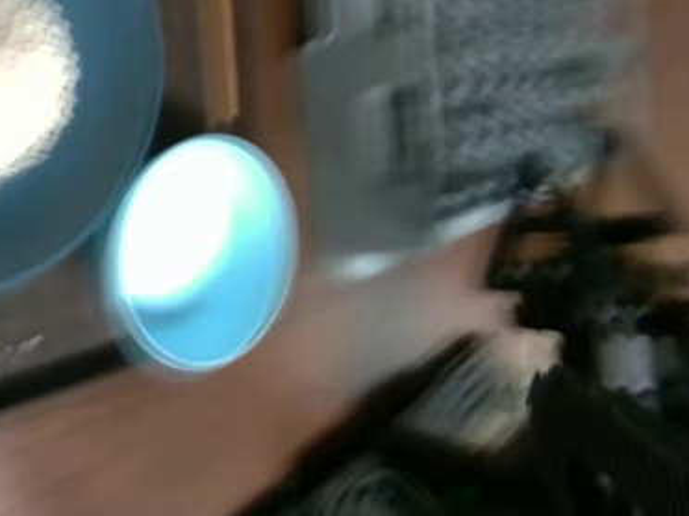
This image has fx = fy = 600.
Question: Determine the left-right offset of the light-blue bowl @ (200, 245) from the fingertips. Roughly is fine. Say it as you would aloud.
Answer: left three centimetres

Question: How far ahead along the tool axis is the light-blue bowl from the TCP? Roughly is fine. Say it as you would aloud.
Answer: twenty-four centimetres

